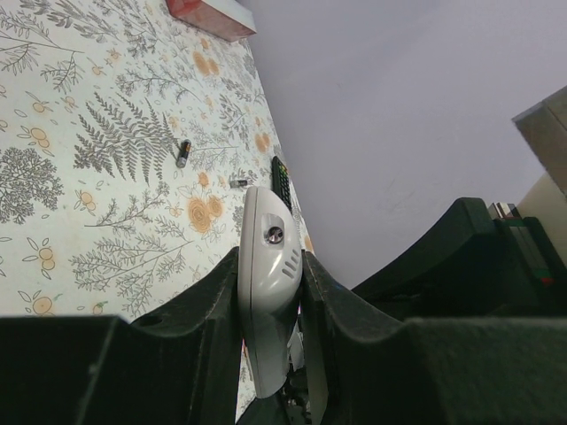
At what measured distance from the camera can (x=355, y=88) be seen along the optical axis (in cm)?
74.5

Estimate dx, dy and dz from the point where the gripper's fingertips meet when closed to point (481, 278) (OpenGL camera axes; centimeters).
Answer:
(9.0, -0.9, 0.0)

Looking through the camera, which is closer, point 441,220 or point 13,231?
point 441,220

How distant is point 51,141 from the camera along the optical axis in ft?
0.91

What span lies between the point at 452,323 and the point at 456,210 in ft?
0.43

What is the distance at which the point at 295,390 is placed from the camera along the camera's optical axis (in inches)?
19.71

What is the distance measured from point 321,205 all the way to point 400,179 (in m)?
0.18

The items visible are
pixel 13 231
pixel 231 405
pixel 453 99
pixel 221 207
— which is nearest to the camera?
pixel 231 405

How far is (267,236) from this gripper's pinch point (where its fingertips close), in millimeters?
38

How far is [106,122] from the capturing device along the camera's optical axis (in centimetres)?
33.5

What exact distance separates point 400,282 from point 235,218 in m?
0.36

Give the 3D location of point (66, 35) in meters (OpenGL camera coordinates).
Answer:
(-0.196, 0.168, -0.320)

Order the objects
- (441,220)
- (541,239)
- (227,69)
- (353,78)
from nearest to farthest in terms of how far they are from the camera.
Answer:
(541,239) < (441,220) < (227,69) < (353,78)

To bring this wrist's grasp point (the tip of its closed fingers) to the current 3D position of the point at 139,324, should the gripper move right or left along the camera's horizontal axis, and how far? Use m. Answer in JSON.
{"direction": "left", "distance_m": 0.026}

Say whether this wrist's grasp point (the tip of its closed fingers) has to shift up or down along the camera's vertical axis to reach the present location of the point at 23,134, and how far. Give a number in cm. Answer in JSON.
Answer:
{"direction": "up", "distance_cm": 7.9}

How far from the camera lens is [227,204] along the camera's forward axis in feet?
1.63

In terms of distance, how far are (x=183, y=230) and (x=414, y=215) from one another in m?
0.52

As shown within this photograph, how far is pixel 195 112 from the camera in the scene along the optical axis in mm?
487

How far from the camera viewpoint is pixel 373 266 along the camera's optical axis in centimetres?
77.6

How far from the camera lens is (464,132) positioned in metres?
0.68

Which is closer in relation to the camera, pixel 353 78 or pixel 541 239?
pixel 541 239

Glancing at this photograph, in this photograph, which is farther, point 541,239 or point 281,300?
point 541,239

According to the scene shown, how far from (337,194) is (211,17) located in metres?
0.43

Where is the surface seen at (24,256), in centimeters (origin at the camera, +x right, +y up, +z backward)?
(-17.3, -2.8, -23.5)

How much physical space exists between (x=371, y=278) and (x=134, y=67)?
363mm

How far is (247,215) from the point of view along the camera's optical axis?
117 mm

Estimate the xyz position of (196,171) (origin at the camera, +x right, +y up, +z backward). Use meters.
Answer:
(-0.104, 0.057, -0.449)
